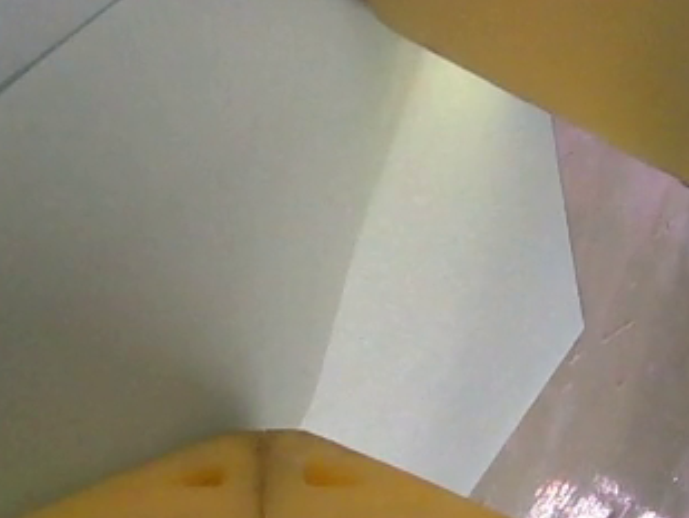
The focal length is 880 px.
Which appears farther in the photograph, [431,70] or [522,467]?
[522,467]

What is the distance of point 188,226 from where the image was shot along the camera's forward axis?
0.082 meters

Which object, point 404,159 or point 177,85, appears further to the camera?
point 404,159

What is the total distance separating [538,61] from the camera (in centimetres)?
7.6

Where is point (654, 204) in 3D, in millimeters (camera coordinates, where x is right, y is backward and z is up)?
(58, -171, 11)

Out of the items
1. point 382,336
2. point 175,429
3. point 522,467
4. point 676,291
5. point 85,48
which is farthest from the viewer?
point 676,291

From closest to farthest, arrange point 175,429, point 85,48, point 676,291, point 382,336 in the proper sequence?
point 85,48 < point 175,429 < point 382,336 < point 676,291

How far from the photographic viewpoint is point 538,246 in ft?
0.454

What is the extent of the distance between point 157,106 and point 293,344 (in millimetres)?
35

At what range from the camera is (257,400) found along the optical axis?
9.7 centimetres

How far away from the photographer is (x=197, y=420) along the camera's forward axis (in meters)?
0.090

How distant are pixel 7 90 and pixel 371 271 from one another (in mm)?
54

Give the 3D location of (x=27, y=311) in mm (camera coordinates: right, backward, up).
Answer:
(-26, -71, -4)

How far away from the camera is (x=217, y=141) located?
0.266ft

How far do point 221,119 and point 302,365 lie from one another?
33 mm

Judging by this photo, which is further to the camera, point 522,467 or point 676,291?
point 676,291

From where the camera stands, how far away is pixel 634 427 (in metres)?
0.195

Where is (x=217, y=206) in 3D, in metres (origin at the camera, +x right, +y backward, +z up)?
(-0.012, -0.084, 0.005)

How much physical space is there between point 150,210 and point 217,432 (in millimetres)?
27

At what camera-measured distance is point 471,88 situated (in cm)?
11.2

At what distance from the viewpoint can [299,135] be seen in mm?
90

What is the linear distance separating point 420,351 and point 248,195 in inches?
1.68

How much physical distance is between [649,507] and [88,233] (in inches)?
7.19
